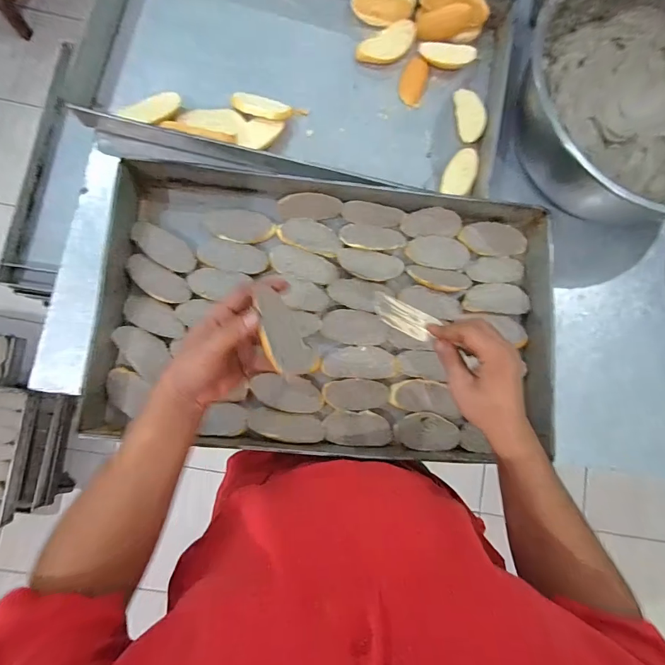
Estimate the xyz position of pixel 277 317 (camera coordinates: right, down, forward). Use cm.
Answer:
(-7.7, -2.1, 52.9)

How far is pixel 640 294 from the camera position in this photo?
0.61m

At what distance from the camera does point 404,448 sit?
1.715ft

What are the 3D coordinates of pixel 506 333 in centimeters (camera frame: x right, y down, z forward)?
(25.9, 0.1, 56.8)

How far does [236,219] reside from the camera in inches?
21.82

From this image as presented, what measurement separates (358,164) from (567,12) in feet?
1.29

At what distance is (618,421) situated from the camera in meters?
0.59

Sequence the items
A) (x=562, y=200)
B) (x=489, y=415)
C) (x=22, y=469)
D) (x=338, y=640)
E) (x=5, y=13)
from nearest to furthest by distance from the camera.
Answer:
1. (x=338, y=640)
2. (x=489, y=415)
3. (x=562, y=200)
4. (x=22, y=469)
5. (x=5, y=13)

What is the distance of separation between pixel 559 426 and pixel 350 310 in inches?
15.05

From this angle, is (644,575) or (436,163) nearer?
(436,163)

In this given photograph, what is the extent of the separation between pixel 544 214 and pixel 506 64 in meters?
0.25

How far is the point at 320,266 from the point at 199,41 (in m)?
0.42

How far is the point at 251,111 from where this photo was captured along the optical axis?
22.47 inches

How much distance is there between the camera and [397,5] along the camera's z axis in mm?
613

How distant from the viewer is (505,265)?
0.57 m

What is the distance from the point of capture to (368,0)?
604 millimetres

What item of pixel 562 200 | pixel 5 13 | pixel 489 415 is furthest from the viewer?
pixel 5 13

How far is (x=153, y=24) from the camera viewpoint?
1.928 ft

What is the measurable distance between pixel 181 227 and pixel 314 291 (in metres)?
0.21

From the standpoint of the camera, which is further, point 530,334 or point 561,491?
point 530,334

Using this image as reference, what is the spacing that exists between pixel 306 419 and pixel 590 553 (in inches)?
13.30

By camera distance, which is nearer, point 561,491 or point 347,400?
point 561,491

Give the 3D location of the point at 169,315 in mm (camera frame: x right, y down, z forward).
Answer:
(-222, -24, 518)
